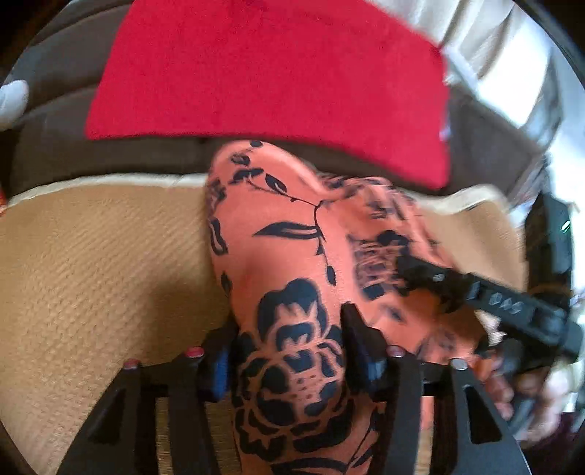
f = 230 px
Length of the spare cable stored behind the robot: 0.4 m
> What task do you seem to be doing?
Handling a patterned cloth
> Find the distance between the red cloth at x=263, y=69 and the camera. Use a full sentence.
The red cloth at x=263, y=69 appears at a camera distance of 30.1 cm.
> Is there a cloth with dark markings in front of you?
Yes, there is.
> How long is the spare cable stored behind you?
0.4 m
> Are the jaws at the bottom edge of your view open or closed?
They are open, with a gap between them.
